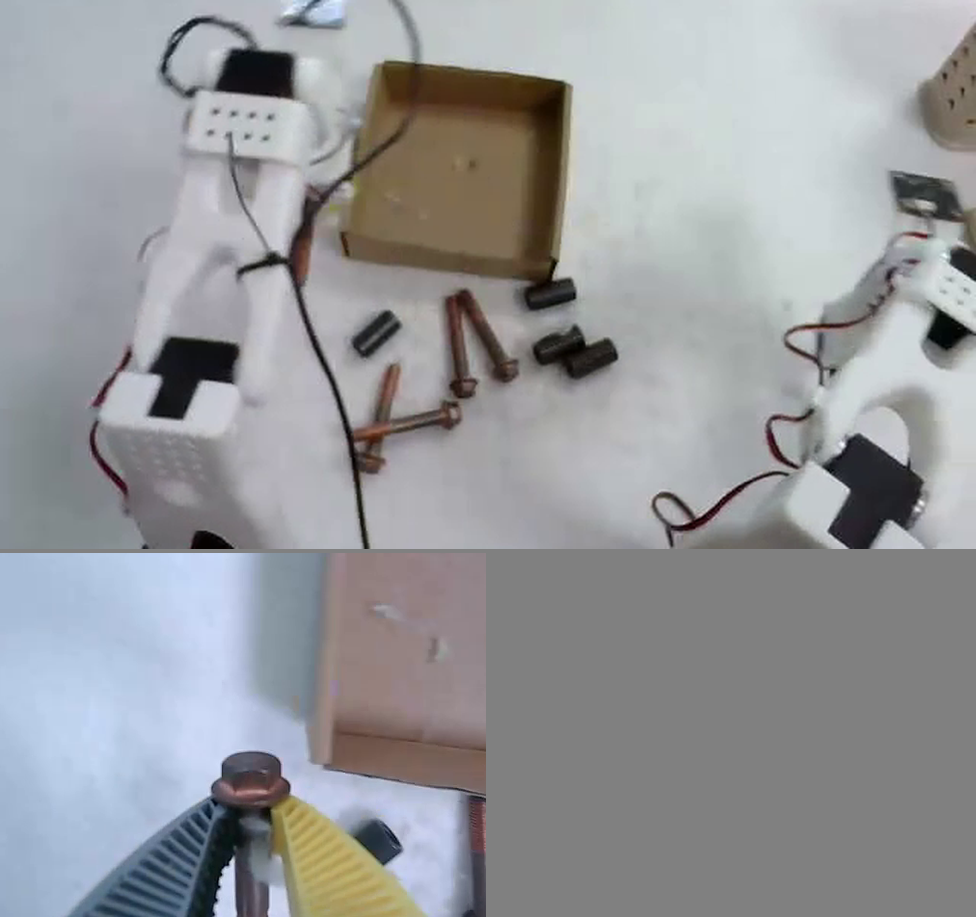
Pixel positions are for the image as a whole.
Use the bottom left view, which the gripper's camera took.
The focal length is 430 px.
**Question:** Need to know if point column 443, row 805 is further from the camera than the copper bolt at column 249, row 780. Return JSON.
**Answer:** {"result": true}

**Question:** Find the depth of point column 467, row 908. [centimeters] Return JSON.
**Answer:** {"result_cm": 21}

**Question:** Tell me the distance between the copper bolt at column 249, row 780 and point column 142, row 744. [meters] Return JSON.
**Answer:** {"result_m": 0.10}

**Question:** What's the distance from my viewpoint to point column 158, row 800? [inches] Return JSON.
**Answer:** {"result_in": 8}

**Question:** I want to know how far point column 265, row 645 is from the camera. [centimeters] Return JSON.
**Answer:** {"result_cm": 18}

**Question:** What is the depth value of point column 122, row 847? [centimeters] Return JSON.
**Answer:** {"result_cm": 22}

